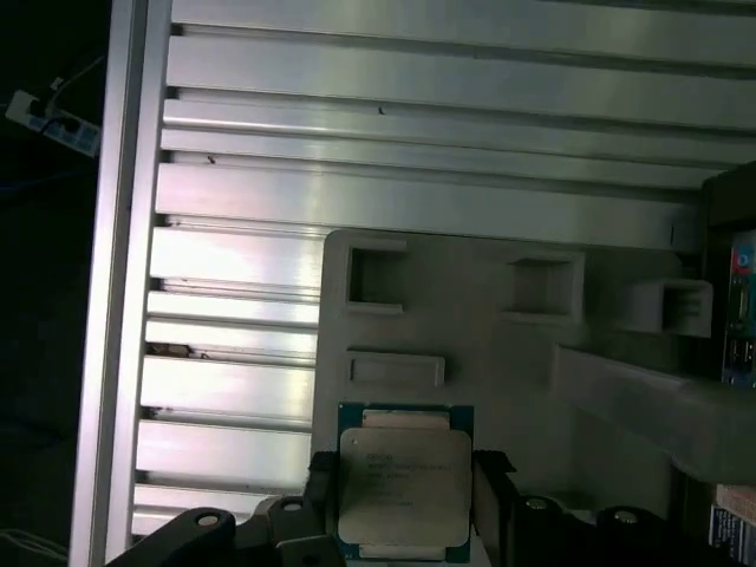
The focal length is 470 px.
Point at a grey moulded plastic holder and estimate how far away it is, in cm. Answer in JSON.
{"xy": [545, 292], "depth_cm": 27.2}
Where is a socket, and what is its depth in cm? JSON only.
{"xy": [83, 141], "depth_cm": 102.1}
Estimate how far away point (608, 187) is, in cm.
28.1
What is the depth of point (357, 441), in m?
0.149
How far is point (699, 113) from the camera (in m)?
0.279
